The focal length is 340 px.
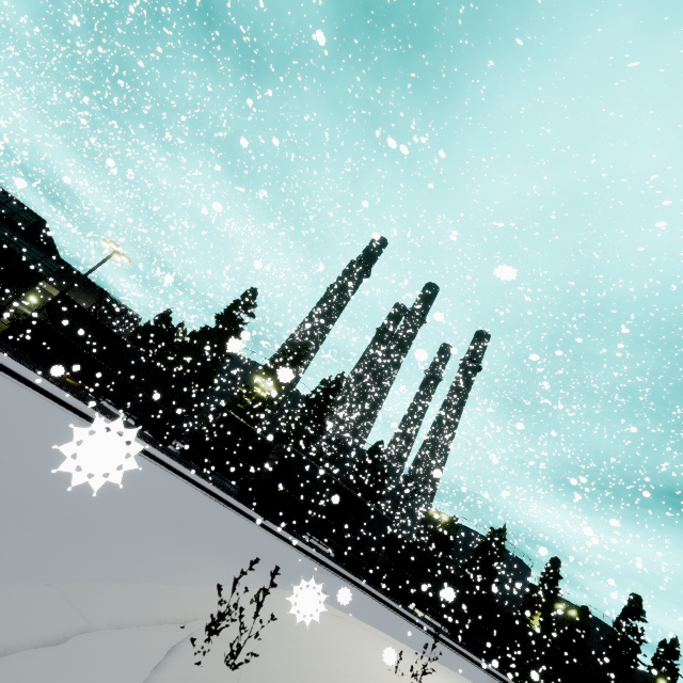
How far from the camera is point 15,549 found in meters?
2.27

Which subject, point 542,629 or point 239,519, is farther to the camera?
point 542,629

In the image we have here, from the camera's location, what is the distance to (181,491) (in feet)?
37.0

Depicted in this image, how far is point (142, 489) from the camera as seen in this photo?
718cm

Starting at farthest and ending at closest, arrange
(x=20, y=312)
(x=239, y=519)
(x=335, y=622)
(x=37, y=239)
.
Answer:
(x=37, y=239) → (x=20, y=312) → (x=239, y=519) → (x=335, y=622)

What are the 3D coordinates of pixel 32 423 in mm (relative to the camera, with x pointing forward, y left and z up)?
(6488, 5870, -1551)

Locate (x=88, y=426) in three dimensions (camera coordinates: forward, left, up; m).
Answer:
(11.81, 8.77, -2.93)

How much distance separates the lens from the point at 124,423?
20.5 meters

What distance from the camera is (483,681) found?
14.3 metres

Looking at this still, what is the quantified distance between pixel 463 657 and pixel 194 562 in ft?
78.4

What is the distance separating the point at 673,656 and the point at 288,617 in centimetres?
8508

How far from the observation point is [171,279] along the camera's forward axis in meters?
5.88

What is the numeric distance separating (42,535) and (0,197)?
43471 millimetres

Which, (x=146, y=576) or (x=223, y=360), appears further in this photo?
(x=223, y=360)

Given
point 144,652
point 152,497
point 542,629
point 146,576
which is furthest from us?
point 542,629

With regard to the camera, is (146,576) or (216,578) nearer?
(146,576)

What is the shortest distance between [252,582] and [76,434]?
6.06 meters

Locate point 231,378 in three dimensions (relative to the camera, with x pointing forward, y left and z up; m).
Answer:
(41.75, 13.50, -4.50)

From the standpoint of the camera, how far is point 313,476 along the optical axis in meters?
26.1

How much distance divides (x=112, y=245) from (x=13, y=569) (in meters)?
30.3

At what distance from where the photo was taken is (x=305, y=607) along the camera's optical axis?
1734 millimetres

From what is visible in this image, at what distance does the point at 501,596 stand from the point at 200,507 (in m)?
56.6

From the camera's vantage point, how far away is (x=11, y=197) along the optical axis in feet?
104
